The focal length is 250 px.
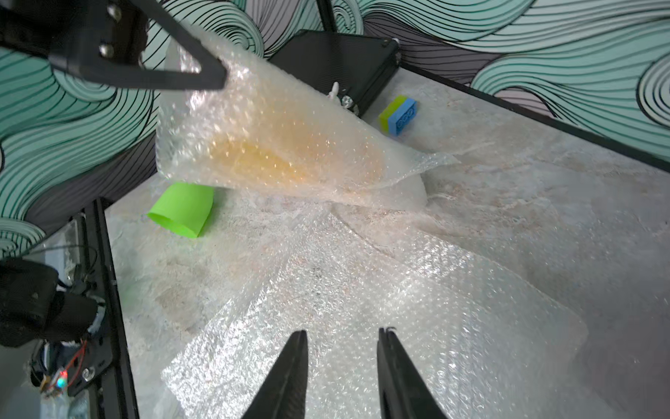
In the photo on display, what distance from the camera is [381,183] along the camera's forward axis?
28.5cm

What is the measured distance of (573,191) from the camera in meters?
0.344

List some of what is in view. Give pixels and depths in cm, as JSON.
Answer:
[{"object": "bubble wrap sleeve", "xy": [267, 136], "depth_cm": 19.9}, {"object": "green-and-blue block", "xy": [399, 115], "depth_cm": 46.7}, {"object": "black box", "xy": [337, 63], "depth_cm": 54.9}]

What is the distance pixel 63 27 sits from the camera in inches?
5.61

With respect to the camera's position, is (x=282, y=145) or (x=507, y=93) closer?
(x=282, y=145)

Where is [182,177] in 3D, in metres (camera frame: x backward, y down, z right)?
(-0.207, -0.025, -0.126)

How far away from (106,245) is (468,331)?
660mm

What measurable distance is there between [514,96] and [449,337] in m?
0.412

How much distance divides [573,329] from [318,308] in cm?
28.7

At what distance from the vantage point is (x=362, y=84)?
494 mm

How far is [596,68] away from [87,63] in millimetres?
555

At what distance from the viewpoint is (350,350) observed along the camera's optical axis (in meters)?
0.306

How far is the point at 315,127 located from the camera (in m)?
0.219

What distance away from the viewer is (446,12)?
452 mm

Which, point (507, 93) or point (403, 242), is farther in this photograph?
point (507, 93)

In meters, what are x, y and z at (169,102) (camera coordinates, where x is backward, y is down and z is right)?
(-0.193, -0.078, -0.129)

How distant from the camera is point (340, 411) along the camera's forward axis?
27.9 centimetres

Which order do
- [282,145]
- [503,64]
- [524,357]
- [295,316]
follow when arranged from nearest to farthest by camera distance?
[282,145], [524,357], [295,316], [503,64]
